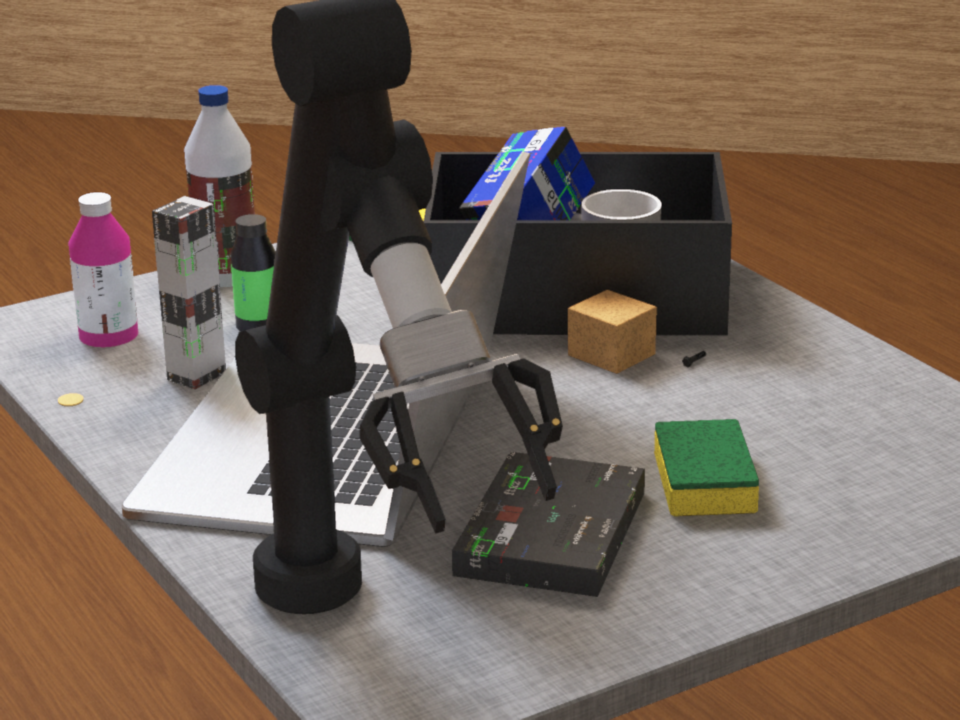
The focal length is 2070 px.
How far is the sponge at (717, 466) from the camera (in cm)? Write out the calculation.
True size ≈ 8.1 cm
Endpoints: (658, 469), (753, 465)
Apparent size = sqrt((753 - 658)^2 + (469 - 465)^2) = 95 px
Depth = focal length * true size / apparent size = 2070 * 8.1 / 95 = 176.5 cm
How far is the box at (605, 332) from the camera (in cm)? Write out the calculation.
True size ≈ 8.4 cm
Endpoints: (568, 332), (655, 332)
Apparent size = 655 - 568 = 87 px
Depth = focal length * true size / apparent size = 2070 * 8.4 / 87 = 199.9 cm
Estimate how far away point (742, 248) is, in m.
4.188
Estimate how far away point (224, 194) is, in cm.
213.8
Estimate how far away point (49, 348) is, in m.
2.053
